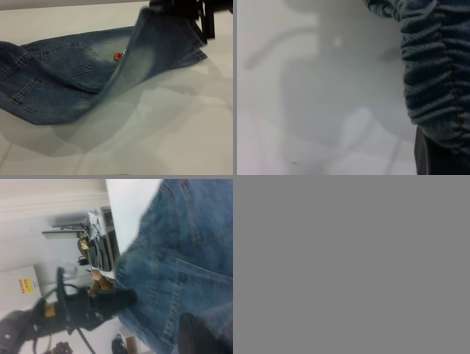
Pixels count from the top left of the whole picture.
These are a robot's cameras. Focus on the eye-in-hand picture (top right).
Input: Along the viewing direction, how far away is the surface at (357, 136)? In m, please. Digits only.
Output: 0.237
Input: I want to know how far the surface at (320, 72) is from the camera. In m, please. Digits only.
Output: 0.212
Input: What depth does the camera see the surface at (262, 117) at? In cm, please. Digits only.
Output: 21.5
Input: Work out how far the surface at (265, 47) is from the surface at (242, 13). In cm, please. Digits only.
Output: 3.2
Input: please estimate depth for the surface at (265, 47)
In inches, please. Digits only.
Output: 7.8
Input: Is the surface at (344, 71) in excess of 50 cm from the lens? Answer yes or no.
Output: No.
